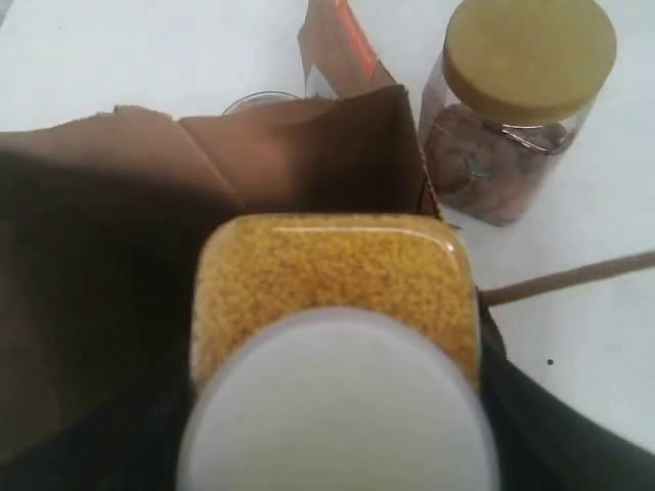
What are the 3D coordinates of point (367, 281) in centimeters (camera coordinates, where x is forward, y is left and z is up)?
(8.9, -0.7, -1.0)

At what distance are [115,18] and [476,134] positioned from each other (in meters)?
0.425

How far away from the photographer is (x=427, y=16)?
51.4 centimetres

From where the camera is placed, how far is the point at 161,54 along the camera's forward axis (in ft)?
1.703

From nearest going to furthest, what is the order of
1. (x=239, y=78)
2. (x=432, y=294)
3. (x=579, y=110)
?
1. (x=432, y=294)
2. (x=579, y=110)
3. (x=239, y=78)

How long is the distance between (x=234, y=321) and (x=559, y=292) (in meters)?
0.366

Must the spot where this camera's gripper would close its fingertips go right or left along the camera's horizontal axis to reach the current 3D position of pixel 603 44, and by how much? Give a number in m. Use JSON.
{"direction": "right", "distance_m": 0.153}

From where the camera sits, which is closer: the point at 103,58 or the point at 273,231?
the point at 273,231

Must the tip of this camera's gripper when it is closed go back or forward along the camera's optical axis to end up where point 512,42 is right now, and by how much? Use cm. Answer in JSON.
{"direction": "forward", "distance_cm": 17.5}

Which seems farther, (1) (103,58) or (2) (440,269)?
(1) (103,58)

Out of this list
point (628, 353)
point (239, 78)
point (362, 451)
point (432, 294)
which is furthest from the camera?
point (239, 78)

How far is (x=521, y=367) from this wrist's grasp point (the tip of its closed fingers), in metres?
0.303

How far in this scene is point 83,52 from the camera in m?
0.531

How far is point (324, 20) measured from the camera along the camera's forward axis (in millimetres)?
322

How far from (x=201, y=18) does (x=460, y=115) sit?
34.1 centimetres

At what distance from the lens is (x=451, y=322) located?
0.088 m

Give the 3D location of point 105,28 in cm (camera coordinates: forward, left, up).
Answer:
(54.2, 23.5, 20.7)

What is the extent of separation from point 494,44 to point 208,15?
1.135 feet

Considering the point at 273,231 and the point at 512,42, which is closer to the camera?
the point at 273,231

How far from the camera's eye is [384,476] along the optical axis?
61 mm

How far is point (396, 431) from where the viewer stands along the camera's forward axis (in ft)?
0.220

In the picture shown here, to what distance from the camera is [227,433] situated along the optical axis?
6.8 centimetres

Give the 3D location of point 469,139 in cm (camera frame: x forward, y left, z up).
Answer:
(32.9, -9.3, 5.4)

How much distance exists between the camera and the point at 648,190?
41.8 centimetres

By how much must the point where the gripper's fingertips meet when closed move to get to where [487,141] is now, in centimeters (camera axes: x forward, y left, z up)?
(20.2, -10.1, 8.4)

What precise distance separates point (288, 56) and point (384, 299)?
0.455m

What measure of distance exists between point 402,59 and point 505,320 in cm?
26.6
